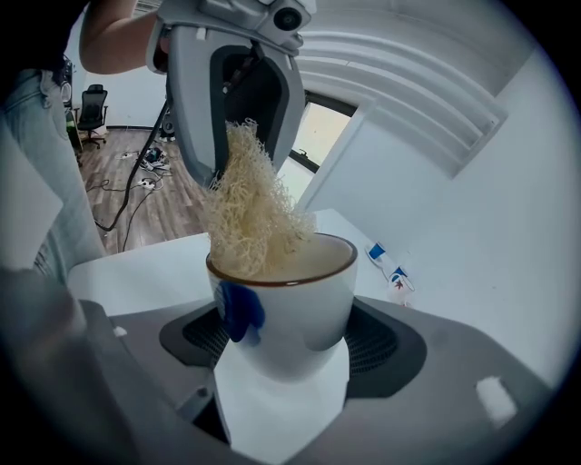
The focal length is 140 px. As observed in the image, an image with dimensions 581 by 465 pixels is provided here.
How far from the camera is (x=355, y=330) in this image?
0.191 ft

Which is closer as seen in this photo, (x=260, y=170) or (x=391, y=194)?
(x=260, y=170)

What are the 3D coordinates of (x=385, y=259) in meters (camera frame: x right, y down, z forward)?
(0.613, 0.201, 0.757)

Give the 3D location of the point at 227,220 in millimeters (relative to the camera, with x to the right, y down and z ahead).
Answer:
(-29, -4, 61)

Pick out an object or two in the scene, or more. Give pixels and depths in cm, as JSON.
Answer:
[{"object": "brown-rimmed cup", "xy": [299, 299], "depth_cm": 4.0}]

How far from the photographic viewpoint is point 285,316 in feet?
0.14

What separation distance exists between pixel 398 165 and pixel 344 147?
0.53 metres

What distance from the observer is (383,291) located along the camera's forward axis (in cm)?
46.0

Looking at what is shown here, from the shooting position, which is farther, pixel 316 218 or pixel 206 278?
pixel 316 218

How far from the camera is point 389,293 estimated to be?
43.5cm

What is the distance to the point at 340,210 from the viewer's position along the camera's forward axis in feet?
4.32

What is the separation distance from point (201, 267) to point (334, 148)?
4.809ft

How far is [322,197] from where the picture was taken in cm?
141.2

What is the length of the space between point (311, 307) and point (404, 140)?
1.52 m

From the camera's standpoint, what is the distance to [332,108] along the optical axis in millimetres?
1333

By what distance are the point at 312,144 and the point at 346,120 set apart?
526mm

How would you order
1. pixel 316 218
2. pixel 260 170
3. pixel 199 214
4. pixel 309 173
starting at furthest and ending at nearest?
pixel 309 173
pixel 199 214
pixel 316 218
pixel 260 170

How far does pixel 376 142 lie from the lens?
3.298ft
